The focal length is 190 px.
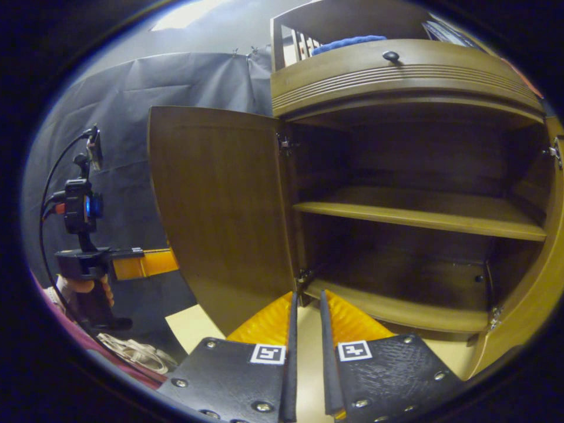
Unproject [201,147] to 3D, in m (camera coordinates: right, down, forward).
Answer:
(-0.122, -0.107, 0.250)

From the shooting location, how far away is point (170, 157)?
0.706 ft

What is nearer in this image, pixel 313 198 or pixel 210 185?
pixel 210 185

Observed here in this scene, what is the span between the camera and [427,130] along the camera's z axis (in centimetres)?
37.5

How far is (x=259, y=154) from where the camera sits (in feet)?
1.11

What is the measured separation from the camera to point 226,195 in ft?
0.99

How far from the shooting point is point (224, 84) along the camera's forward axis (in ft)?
2.28

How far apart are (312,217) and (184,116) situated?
1.354 feet

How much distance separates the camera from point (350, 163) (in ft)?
2.00

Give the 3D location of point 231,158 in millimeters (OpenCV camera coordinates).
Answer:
(-86, -100, 294)

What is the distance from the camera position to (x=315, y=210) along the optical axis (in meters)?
0.40

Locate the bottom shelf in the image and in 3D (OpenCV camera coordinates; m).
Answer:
[396,302], at (0.295, 0.275, 0.372)

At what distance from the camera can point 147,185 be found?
2.441ft

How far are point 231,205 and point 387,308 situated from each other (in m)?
0.46

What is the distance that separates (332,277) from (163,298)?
860mm

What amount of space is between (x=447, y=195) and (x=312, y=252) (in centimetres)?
42.2

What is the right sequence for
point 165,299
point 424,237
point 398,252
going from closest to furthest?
point 424,237, point 398,252, point 165,299

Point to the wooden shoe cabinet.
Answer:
(396,77)

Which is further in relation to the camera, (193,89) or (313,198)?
(193,89)
